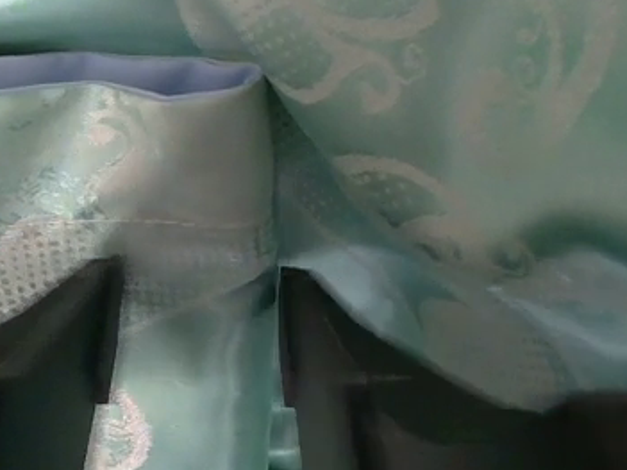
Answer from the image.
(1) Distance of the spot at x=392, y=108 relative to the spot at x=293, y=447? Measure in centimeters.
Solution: 9.9 centimeters
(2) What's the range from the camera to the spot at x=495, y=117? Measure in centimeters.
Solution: 13.3 centimeters
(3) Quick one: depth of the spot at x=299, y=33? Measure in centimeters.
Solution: 12.3 centimeters
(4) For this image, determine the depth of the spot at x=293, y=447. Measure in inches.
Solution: 7.4 inches
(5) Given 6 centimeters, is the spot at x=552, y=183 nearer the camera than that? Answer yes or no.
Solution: no
